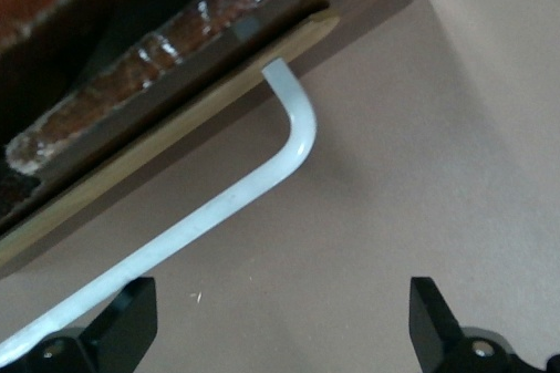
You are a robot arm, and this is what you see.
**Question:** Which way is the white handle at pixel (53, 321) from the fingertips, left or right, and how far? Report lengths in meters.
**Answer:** 0.079 to the left

